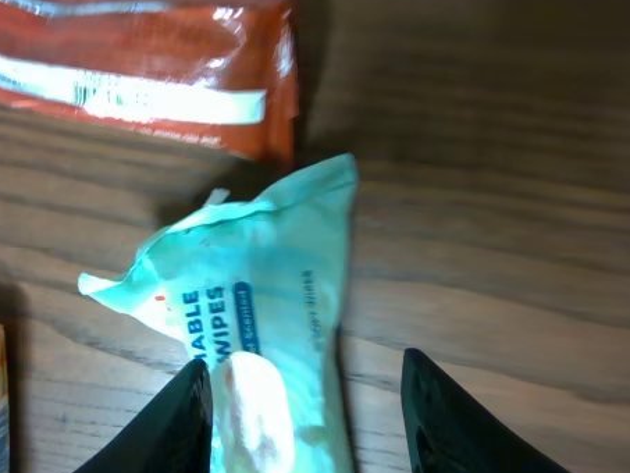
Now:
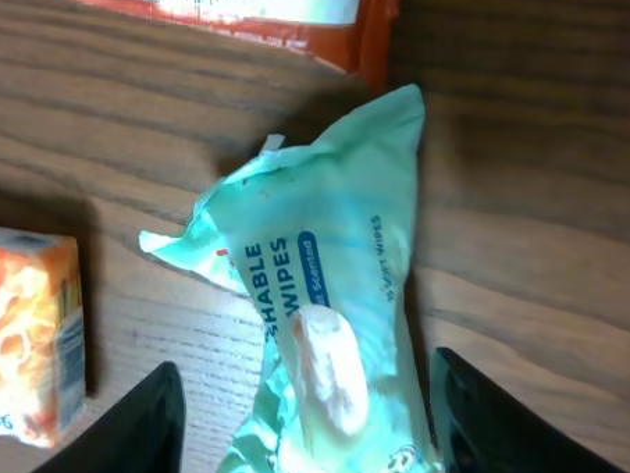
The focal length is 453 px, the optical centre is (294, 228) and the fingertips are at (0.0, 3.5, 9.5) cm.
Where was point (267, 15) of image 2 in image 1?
[183, 117]
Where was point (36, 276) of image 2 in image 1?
out of view
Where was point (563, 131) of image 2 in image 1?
[450, 207]
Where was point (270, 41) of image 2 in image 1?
[187, 137]
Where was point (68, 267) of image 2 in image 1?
out of view
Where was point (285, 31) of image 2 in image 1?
[201, 128]
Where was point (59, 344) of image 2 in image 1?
out of view
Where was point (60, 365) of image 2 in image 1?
out of view
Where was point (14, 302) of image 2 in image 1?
out of view
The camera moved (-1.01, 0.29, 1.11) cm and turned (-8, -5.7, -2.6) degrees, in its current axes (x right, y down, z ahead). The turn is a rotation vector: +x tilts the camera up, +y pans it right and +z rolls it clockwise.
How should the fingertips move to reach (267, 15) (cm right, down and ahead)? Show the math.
Same point in image 1: (183, 117)
Lens distortion: small
Without the rotation = (183, 117) rotated by (8, 5.7, 2.6) degrees = (233, 46)
Shift in x = 233 − 267 = -34 px
Pixels from centre = 233 − 294 = -61 px
Depth = (focal length × move right − pixels from centre × move ahead) ÷ shift = (453 × (-1.01) − (-61) × 1.11) ÷ (-34) = (-457.53 − (-67.71)) ÷ (-34) = -389.82 ÷ (-34) = 11.5 cm
Right of the camera = (x − centre x) × depth ÷ focal length = (267 − 294) × 11.5 ÷ 453 = -0.7 cm
Down from the camera = (y − centre y) × depth ÷ focal length = (15 − 228) × 11.5 ÷ 453 = -5.4 cm
Offset = (right, down, depth) − fingertips = (-0.7, -5.4, 11.5) − (0.0, 3.5, 9.5) = (-0.7, -8.9, 2.0) cm
Is that point where the fingertips would close? no
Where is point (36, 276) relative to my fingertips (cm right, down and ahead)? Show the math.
Same point in image 1: out of view, so can't triangulate
Depth by eye ≈ 14.1 cm
Right of the camera = (x − centre x) × depth ÷ focal length = (36 − 294) × 14.1 ÷ 453 = -8.0 cm
Down from the camera = (y − centre y) × depth ÷ focal length = (276 − 228) × 14.1 ÷ 453 = 1.5 cm
Offset = (right, down, depth) − fingertips = (-8.0, 1.5, 14.1) − (0.0, 3.5, 9.5) = (-8.0, -2.0, 4.6) cm
Is that point where the fingertips would close? no
